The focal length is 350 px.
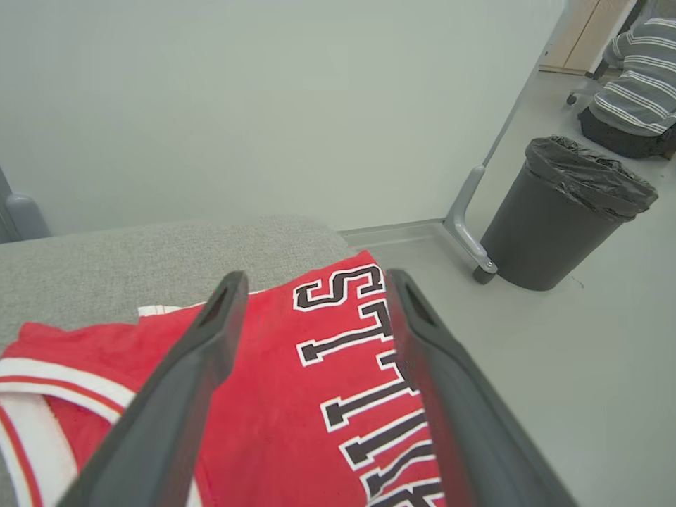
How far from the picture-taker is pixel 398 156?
2.686 ft

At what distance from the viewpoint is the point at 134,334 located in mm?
182

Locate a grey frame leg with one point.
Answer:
(471,239)

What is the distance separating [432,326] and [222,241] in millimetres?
293

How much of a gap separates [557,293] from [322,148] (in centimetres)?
69.9

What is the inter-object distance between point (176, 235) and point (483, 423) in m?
0.330

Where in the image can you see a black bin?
[564,210]

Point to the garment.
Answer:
(304, 380)

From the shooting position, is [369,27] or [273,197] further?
[273,197]

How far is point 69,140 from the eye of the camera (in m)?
0.465

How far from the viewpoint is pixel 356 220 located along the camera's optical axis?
89.8 cm

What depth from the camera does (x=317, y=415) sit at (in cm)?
18.0

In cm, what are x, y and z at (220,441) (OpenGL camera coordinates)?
(-5.4, -8.7, -15.5)

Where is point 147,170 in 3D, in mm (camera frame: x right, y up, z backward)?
(-318, 140, -550)

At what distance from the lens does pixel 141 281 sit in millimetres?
274

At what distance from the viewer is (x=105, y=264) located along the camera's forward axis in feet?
0.915

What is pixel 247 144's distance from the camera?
609 millimetres

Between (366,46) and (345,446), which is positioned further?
(366,46)

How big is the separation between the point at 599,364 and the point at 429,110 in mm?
647

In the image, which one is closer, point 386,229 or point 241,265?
point 241,265
